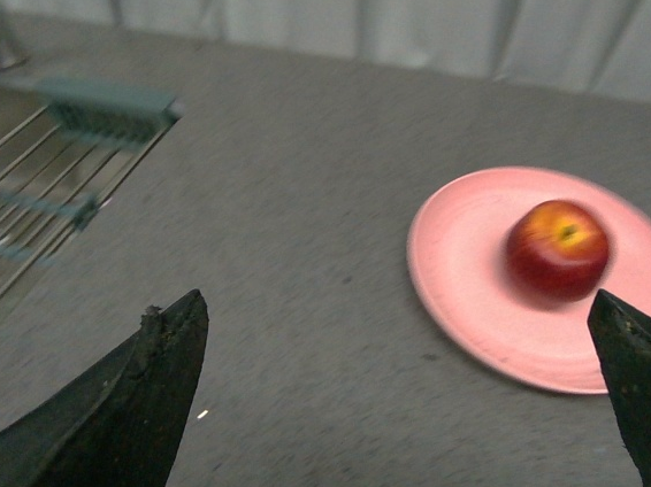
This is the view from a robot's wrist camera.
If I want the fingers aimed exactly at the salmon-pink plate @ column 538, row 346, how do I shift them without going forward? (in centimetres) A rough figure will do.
Correction is 14cm to the right and 20cm down.

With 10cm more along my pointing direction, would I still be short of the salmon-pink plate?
yes

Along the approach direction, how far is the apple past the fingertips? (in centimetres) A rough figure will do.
Around 20cm forward.

